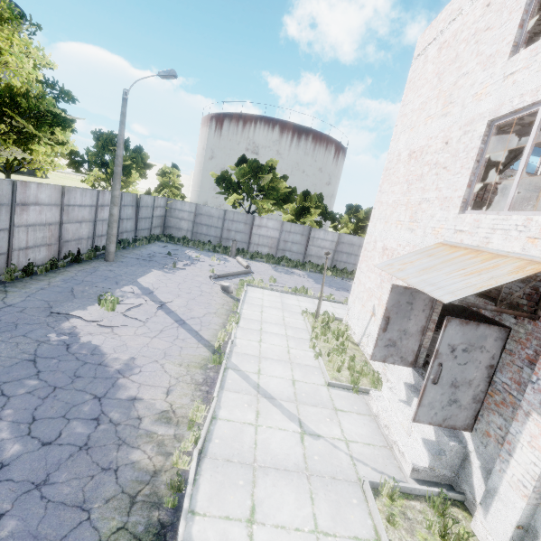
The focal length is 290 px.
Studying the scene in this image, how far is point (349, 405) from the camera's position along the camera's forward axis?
771 centimetres

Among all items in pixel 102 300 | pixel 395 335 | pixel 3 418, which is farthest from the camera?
pixel 102 300

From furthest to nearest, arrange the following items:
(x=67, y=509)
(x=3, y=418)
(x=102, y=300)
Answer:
(x=102, y=300) > (x=3, y=418) > (x=67, y=509)

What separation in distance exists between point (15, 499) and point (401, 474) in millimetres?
6492

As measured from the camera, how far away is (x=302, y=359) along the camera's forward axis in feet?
31.8

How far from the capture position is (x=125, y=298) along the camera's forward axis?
11596 mm

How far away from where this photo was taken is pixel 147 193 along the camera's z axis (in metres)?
28.8

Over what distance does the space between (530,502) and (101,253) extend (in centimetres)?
1961

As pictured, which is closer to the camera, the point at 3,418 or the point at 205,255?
the point at 3,418

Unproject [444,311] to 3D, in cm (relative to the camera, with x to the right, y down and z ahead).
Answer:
(827, 192, 1382)

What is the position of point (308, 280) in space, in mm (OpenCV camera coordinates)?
(2850, 737, 21803)

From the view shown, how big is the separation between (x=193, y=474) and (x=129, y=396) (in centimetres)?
250

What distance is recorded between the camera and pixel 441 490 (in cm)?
512

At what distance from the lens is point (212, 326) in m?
10.7

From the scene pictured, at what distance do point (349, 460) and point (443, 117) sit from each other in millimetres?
9602

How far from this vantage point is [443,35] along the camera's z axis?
969 cm

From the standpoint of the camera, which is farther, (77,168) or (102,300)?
(77,168)

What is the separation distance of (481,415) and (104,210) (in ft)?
64.7

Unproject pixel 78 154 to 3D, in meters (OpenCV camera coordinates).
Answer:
(-15.20, -9.14, 22.57)

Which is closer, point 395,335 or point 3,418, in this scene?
point 3,418

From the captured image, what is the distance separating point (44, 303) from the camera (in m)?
9.81

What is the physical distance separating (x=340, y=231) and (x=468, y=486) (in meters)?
29.1

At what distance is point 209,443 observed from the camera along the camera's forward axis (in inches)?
222
